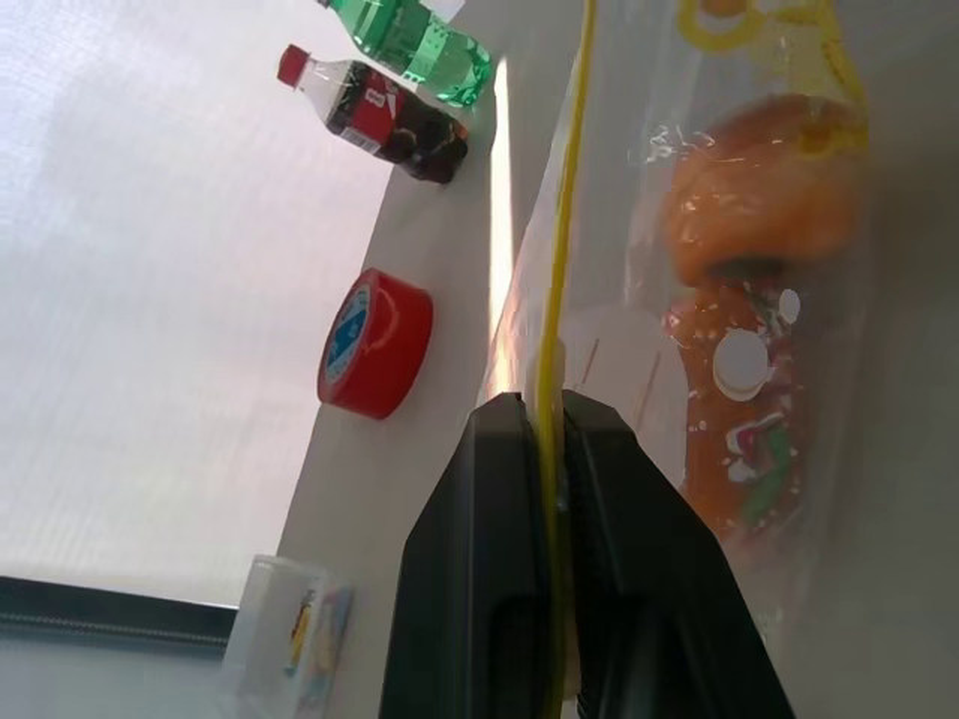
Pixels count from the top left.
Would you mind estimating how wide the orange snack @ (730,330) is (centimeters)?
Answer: The span of the orange snack @ (730,330) from edge to edge is 3.2 cm.
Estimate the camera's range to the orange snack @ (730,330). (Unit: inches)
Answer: In camera coordinates, the orange snack @ (730,330) has a depth of 6.4 in.
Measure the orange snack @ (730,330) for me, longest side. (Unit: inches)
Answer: Physically, the orange snack @ (730,330) is about 2.8 in in length.
